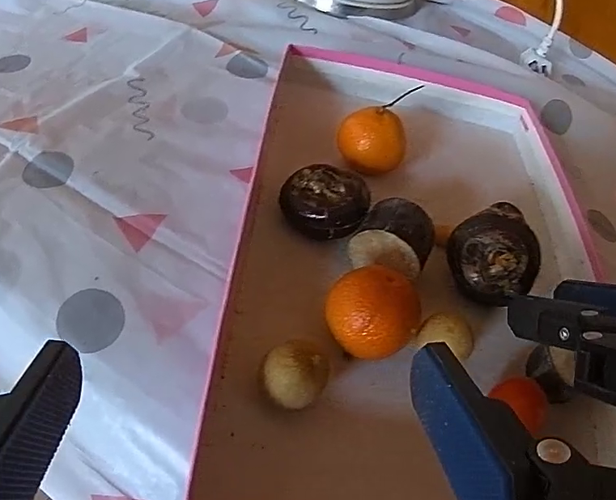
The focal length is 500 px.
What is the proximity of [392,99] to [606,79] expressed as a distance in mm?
322

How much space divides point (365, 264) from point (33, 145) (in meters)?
0.20

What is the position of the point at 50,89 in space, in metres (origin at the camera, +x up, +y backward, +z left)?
(0.110, -0.297, 0.176)

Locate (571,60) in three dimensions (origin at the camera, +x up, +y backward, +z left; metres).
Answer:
(0.206, -0.482, -0.308)

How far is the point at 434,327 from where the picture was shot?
203 millimetres

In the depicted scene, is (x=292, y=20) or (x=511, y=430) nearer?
(x=511, y=430)

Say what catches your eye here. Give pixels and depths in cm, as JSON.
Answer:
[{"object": "patterned tablecloth", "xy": [6, 133], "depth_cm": 25.8}, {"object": "pink-rimmed tray", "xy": [249, 213], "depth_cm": 22.2}, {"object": "large dark fruit", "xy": [494, 254], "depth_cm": 22.5}]

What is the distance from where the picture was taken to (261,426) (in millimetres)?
183

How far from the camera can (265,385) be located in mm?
177

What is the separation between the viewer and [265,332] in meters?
0.21

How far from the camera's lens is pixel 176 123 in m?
0.29

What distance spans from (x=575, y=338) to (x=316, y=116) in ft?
0.71

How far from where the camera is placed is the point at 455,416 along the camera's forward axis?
0.308 feet

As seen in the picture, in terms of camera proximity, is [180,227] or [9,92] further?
[9,92]

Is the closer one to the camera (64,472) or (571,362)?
(64,472)

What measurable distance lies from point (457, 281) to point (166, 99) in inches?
8.47

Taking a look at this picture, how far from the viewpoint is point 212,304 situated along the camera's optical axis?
216mm

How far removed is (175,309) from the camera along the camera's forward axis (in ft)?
0.69
